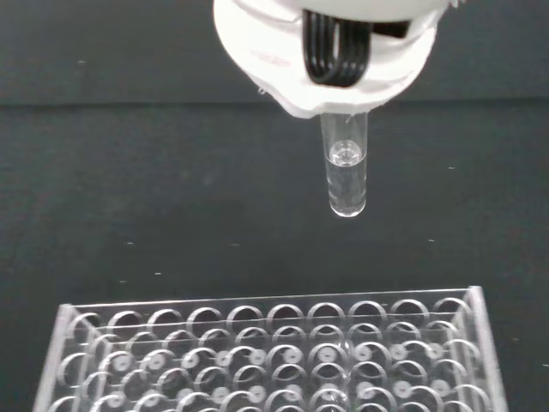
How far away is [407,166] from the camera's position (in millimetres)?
445

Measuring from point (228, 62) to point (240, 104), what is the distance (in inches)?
2.45

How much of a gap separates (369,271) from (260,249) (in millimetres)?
86

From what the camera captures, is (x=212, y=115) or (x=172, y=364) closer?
(x=172, y=364)

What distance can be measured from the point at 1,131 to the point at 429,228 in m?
0.41

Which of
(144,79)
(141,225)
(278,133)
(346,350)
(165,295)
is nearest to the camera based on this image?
(346,350)

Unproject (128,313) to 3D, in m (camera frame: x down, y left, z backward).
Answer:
(0.067, 0.093, -0.328)

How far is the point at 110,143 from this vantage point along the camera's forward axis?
1.598 ft

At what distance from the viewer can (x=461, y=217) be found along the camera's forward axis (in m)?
0.41

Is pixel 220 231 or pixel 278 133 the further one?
pixel 278 133

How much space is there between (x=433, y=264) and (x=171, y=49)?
34.9cm

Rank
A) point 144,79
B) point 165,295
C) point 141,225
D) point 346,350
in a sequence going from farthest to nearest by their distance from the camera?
point 144,79 → point 141,225 → point 165,295 → point 346,350

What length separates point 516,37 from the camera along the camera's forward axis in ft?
1.71

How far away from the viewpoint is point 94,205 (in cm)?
44.9

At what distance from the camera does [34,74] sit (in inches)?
21.66

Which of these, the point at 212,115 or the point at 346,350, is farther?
the point at 212,115

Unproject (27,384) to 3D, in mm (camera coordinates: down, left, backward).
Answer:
(124, 173, -366)

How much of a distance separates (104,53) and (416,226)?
1.223 ft

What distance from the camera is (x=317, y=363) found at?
0.35 metres

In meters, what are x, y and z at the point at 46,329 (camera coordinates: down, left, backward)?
(0.090, 0.169, -0.388)

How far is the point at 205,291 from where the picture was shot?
1.297 feet

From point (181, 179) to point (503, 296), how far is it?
27.2 centimetres

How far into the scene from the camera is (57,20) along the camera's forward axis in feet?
1.97
